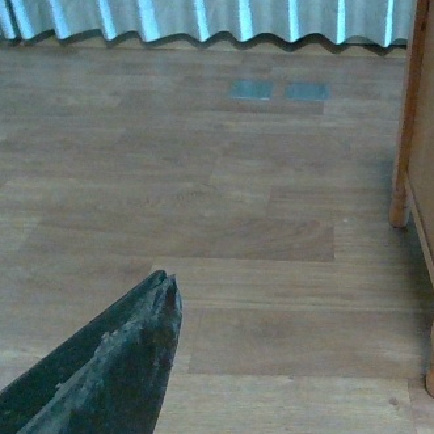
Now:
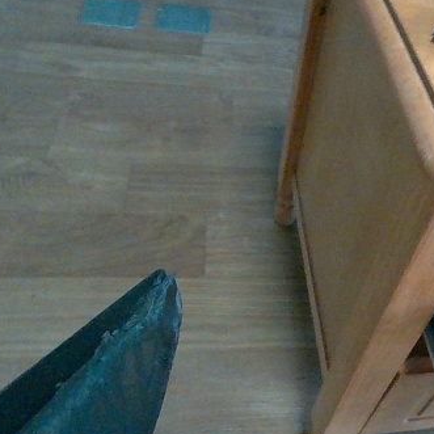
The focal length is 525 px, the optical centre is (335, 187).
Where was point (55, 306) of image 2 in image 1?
[219, 277]
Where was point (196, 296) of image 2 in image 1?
[327, 274]
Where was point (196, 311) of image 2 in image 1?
[326, 284]
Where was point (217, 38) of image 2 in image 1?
[335, 103]
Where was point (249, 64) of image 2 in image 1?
[363, 119]
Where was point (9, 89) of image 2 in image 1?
[179, 141]
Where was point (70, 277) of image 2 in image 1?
[229, 258]
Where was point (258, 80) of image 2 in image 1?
[371, 129]
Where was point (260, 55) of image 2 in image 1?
[371, 113]
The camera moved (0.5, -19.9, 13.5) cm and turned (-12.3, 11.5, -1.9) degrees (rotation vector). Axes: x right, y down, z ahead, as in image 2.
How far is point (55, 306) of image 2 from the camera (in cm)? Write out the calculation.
Match in image 1: (219, 277)
Lens distortion: small
Without the rotation = (219, 277) rotated by (12.3, -11.5, 1.9) degrees = (103, 159)
Shift in y = 159 − 306 = -147 px
Pixels from centre = 159 − 187 = -28 px
Depth = (focal length × move down − pixels from centre × move ahead) ÷ shift = (525 × (-19.9) − (-28) × 13.5) ÷ (-147) = (-10447.5 − (-378)) ÷ (-147) = -10069.5 ÷ (-147) = 68.5 cm
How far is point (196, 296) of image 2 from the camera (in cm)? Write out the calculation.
Match in image 1: (327, 274)
Lens distortion: small
Without the rotation = (327, 274) rotated by (12.3, -11.5, 1.9) degrees = (219, 159)
Shift in y = 159 − 296 = -137 px
Pixels from centre = 159 − 187 = -28 px
Depth = (focal length × move down − pixels from centre × move ahead) ÷ shift = (525 × (-19.9) − (-28) × 13.5) ÷ (-137) = (-10447.5 − (-378)) ÷ (-137) = -10069.5 ÷ (-137) = 73.5 cm
